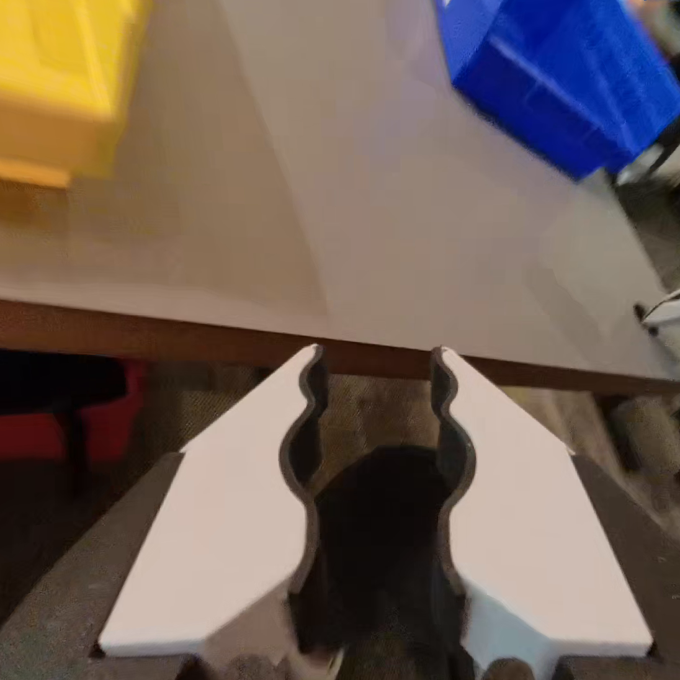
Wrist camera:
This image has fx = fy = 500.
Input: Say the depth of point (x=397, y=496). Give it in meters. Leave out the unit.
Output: 0.847
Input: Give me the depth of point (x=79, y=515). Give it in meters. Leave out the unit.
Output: 0.818
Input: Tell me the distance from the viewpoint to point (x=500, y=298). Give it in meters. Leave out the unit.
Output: 0.356
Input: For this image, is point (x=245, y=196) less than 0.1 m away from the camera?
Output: No.
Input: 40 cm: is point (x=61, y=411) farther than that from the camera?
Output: Yes.
